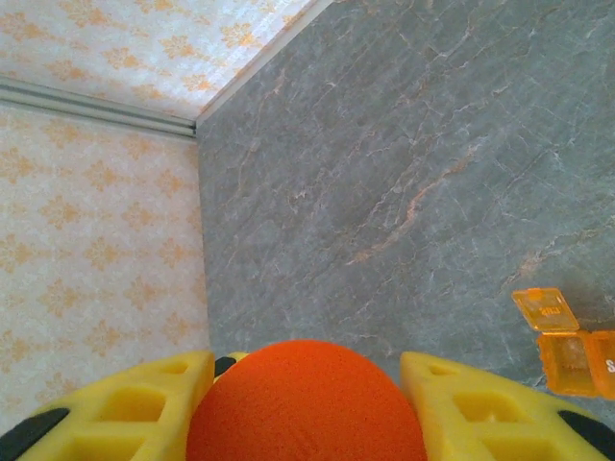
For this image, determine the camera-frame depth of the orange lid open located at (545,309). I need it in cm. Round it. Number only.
24
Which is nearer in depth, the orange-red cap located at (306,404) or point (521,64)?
orange-red cap located at (306,404)
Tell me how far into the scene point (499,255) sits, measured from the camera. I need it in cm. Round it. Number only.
30
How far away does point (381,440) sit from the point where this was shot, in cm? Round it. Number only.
8
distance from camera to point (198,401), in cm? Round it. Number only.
8
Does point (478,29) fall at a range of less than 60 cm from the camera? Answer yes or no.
yes
